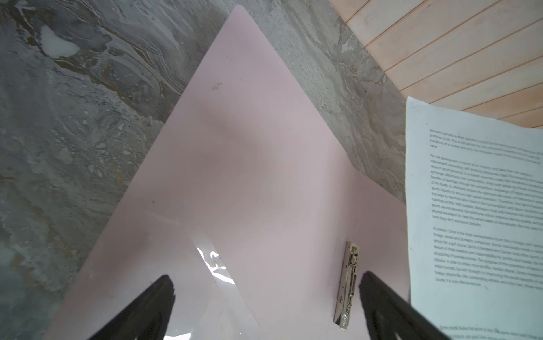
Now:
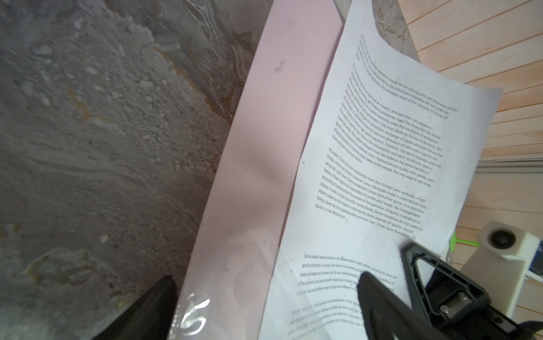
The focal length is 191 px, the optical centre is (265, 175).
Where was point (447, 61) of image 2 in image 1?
[433, 95]
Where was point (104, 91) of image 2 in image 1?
[131, 165]
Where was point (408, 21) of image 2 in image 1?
[385, 68]
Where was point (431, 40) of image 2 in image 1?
[412, 80]
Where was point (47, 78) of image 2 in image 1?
[100, 162]
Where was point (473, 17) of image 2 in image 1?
[445, 60]
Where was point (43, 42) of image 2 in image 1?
[100, 142]
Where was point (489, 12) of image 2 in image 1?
[458, 55]
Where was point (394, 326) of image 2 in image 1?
on the gripper
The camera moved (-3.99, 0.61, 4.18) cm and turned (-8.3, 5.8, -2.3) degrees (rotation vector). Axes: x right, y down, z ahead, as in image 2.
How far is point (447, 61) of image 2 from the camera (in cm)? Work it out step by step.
In image 1: (433, 95)
Lens distortion: small, but non-square pixels can throw off triangulation
Depth by eye ≈ 41.7 cm
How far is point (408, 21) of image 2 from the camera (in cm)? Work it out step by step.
In image 1: (385, 68)
Lens distortion: small, but non-square pixels can throw off triangulation
Depth by eye ≈ 37.2 cm
